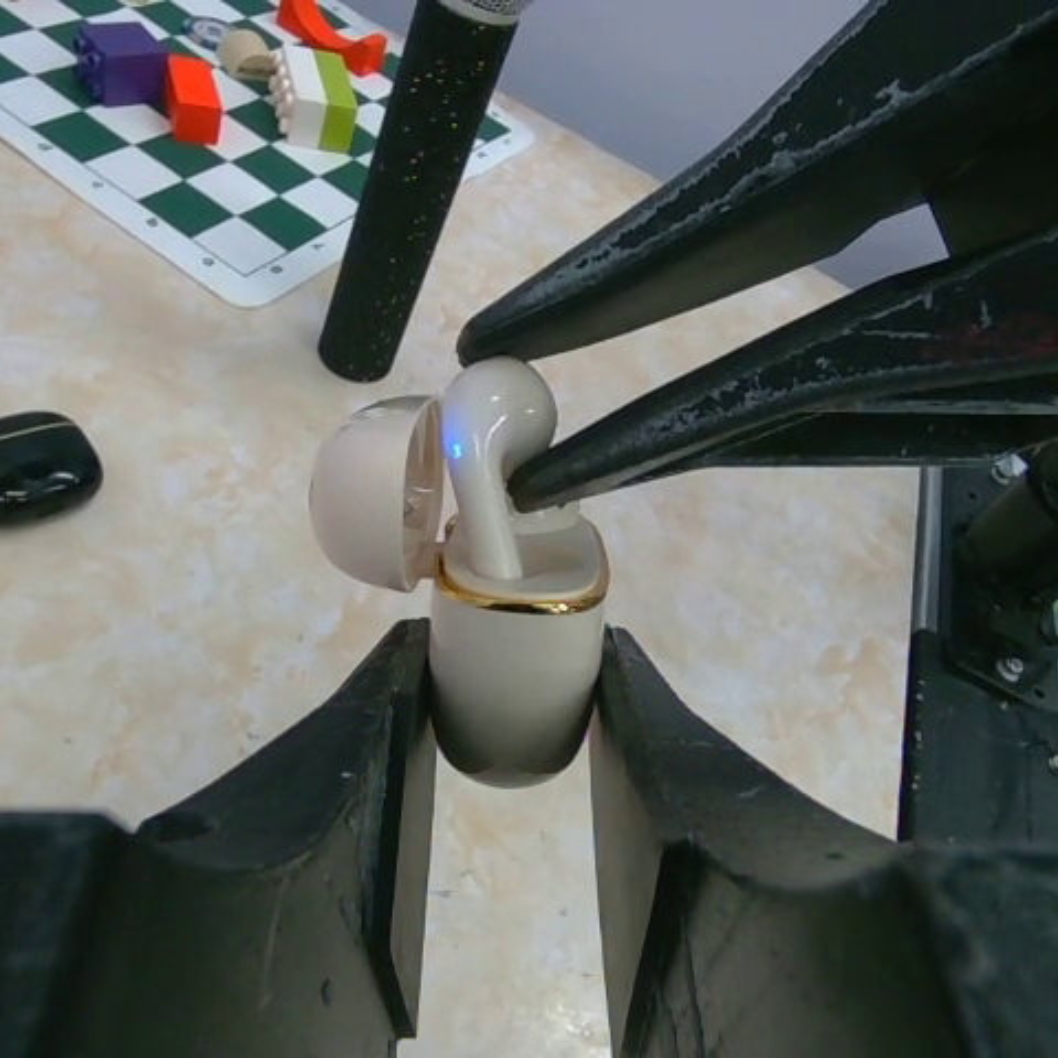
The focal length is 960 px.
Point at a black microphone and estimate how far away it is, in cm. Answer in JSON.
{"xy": [457, 45], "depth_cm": 35.7}
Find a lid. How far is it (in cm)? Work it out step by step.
Location: (373, 497)
Edge pixels: (375, 404), (375, 585)
Span in the image = 585 − 404 = 181 px
True span ≈ 2.2 cm
Distance = focal length × true span ÷ span in the image = 960 × 2.2 ÷ 181 = 11.7 cm
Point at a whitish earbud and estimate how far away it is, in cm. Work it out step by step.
Location: (497, 397)
Edge pixels: (499, 360), (499, 578)
Span in the image = 578 − 360 = 218 px
True span ≈ 2.7 cm
Distance = focal length × true span ÷ span in the image = 960 × 2.7 ÷ 218 = 11.9 cm
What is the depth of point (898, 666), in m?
0.493
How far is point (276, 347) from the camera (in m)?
0.476
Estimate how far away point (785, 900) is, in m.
0.043
